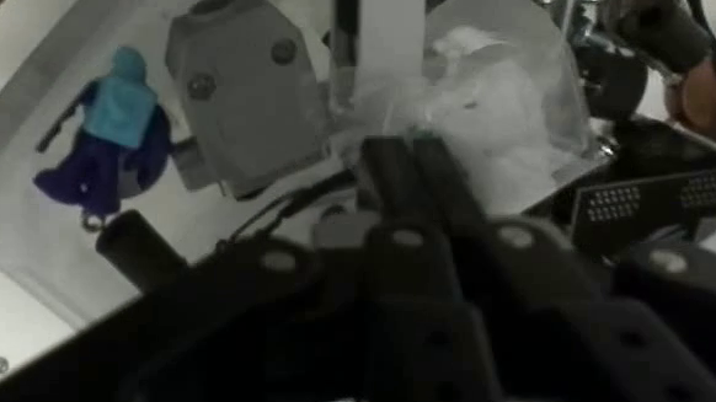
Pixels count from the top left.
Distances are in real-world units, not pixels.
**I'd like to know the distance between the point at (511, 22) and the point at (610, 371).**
Roughly 11.7 cm in a straight line.

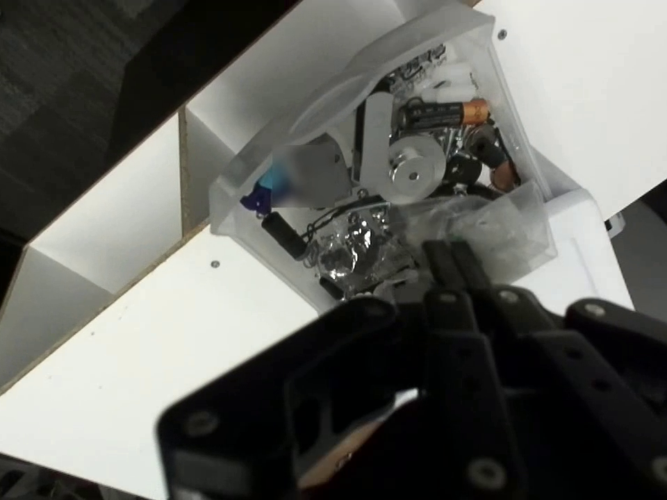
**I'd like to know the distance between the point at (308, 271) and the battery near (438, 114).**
Roughly 12.2 cm in a straight line.

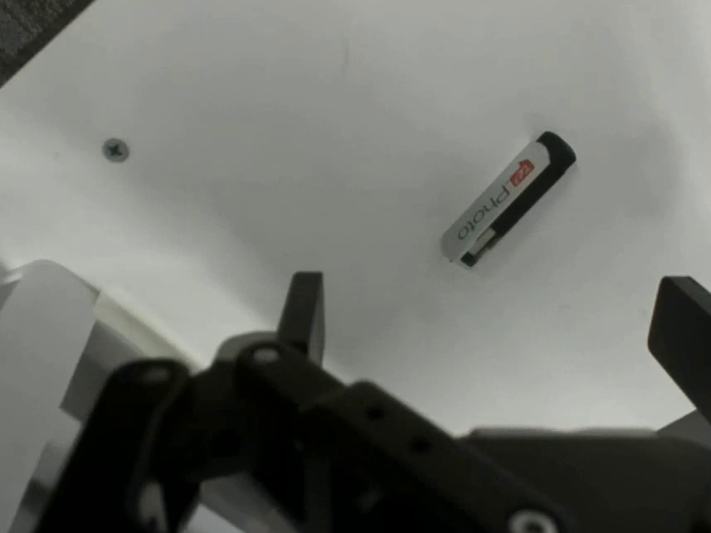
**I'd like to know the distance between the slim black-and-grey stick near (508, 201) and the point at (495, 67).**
Roughly 4.5 cm in a straight line.

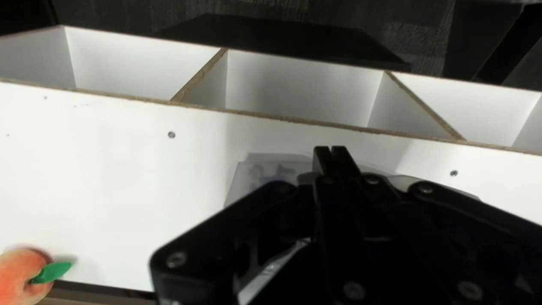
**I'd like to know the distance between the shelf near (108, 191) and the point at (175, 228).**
Roughly 8.9 cm in a straight line.

